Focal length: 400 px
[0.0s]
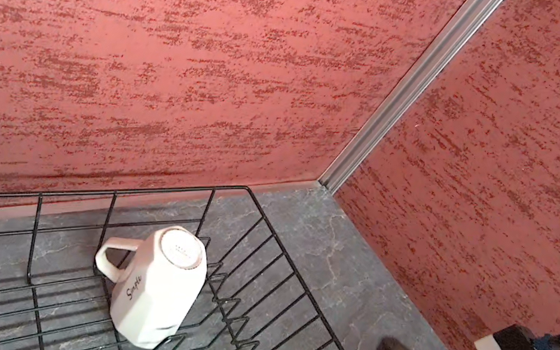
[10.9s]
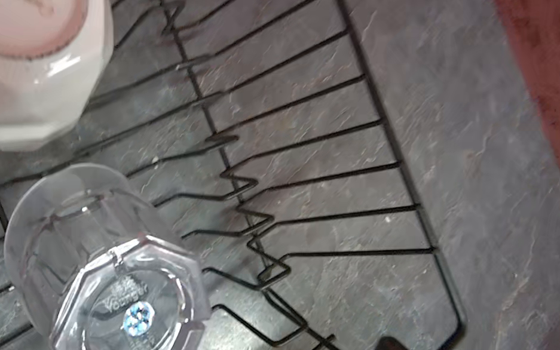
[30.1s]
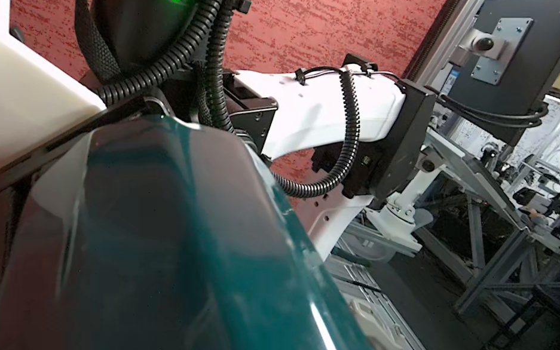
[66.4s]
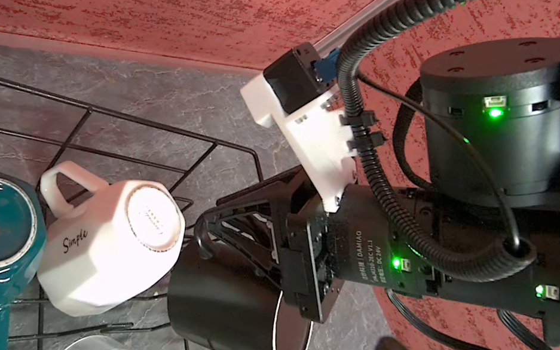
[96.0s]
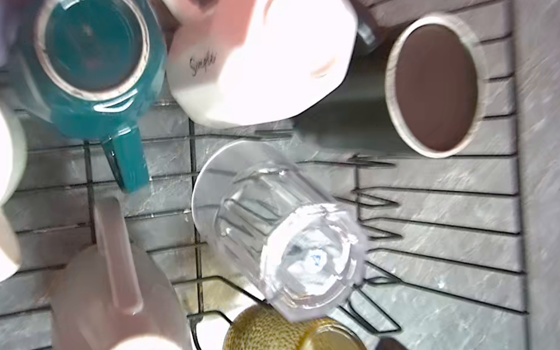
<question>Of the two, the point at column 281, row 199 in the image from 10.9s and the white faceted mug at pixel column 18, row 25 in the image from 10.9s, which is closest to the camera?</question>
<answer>The white faceted mug at pixel column 18, row 25 in the image from 10.9s is in front.</answer>
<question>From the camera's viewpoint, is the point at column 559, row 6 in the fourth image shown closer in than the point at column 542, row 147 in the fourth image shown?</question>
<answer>nope</answer>
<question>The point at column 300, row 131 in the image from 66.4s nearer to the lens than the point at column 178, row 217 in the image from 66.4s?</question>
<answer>yep</answer>
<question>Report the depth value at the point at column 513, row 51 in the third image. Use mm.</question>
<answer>Estimated at 815mm.</answer>
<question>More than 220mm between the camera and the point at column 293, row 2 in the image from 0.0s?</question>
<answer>yep</answer>
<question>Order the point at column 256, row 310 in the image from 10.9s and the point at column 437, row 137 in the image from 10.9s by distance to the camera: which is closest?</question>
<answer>Pretty sure it's the point at column 256, row 310 in the image from 10.9s.</answer>
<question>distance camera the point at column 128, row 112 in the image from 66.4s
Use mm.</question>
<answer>The depth is 471mm.</answer>
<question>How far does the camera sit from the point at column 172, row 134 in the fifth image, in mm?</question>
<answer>I'd say 310mm.</answer>
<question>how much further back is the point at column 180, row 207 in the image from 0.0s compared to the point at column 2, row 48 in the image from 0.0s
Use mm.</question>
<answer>Roughly 319mm.</answer>
